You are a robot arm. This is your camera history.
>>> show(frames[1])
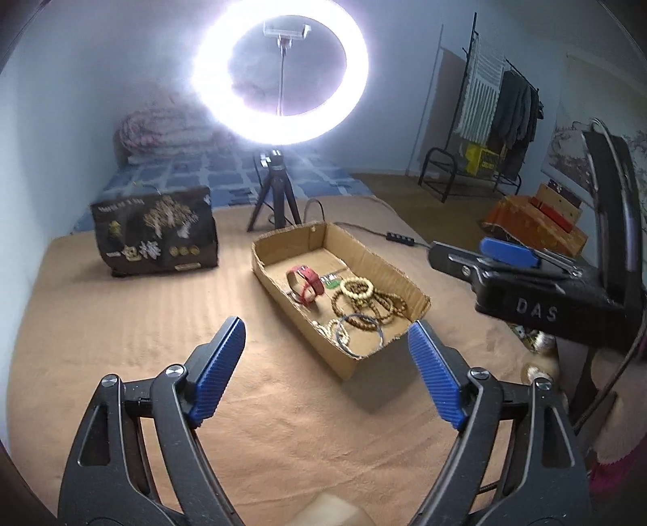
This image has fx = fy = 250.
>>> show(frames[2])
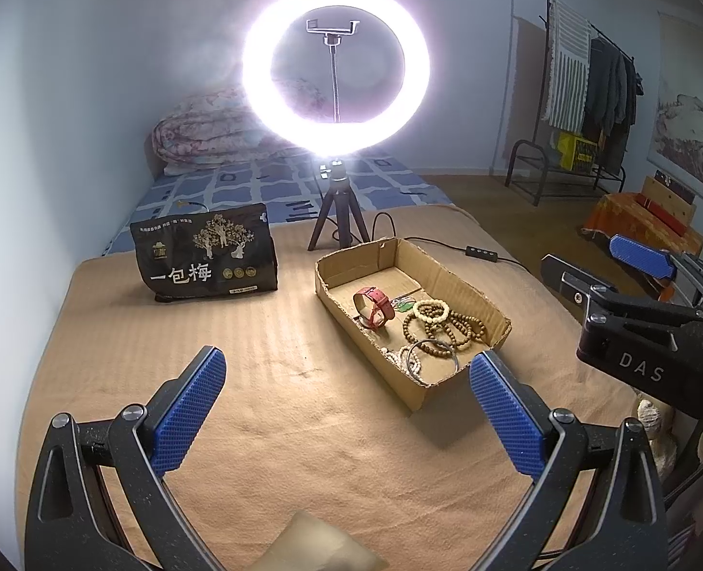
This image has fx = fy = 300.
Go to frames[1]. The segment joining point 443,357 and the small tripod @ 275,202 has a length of 39 cm.
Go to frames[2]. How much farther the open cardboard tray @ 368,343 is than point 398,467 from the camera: 7 cm.
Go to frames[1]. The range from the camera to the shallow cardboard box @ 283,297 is 32 cm.
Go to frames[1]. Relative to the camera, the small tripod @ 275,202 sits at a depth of 43 cm.
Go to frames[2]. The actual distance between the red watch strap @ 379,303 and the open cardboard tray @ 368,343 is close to 6 cm.
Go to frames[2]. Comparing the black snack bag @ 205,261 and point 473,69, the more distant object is point 473,69.
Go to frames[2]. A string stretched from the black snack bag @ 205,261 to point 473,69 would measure 198 cm.
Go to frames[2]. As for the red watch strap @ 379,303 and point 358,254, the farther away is point 358,254.
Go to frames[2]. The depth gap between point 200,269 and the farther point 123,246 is 16 cm.
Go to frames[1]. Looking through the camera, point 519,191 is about 232 cm away.
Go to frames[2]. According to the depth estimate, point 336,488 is 25 cm from the camera.
